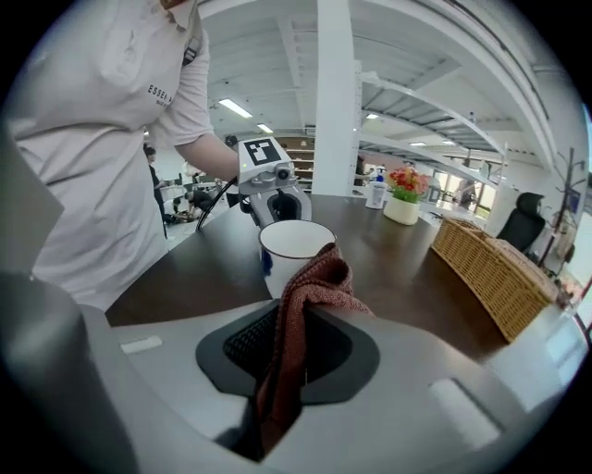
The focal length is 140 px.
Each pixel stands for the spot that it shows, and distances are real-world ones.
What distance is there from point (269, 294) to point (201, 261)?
0.500ft

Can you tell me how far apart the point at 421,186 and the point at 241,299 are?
0.539 m

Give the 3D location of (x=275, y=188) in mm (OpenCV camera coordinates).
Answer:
(-32, -72, 223)

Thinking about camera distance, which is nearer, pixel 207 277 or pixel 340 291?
pixel 340 291

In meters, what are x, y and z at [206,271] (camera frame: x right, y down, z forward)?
(-0.148, 0.067, 0.209)

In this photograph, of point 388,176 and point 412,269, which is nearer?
point 412,269

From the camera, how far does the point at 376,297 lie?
17.3 cm

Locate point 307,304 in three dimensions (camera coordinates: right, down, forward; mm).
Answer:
(9, 51, 93)

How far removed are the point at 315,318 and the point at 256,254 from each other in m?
0.200

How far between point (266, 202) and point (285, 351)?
0.185 metres

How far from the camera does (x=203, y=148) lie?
9.86 inches

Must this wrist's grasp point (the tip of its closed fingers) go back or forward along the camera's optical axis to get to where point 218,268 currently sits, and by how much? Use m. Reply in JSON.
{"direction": "forward", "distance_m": 0.113}

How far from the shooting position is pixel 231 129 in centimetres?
405.0

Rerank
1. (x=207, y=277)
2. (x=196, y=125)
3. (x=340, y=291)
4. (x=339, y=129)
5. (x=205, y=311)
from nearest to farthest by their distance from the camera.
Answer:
(x=340, y=291)
(x=205, y=311)
(x=207, y=277)
(x=196, y=125)
(x=339, y=129)

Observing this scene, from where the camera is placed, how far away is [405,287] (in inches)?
7.23

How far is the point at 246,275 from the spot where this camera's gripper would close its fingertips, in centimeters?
12.6

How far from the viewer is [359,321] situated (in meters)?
0.068

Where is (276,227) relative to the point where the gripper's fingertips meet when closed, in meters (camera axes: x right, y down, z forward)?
(-0.012, -0.058, 0.040)

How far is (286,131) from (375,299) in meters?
5.687

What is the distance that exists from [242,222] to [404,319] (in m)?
0.412

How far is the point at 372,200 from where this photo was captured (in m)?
0.532

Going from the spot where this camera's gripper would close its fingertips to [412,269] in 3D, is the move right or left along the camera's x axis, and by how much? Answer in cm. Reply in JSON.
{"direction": "right", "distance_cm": 23.5}

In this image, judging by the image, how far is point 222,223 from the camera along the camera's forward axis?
379mm

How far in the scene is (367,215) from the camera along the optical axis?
473mm

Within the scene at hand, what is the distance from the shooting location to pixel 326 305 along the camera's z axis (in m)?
0.094

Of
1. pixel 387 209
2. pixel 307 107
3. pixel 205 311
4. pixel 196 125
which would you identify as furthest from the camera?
pixel 307 107

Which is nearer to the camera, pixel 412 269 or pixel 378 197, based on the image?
pixel 412 269
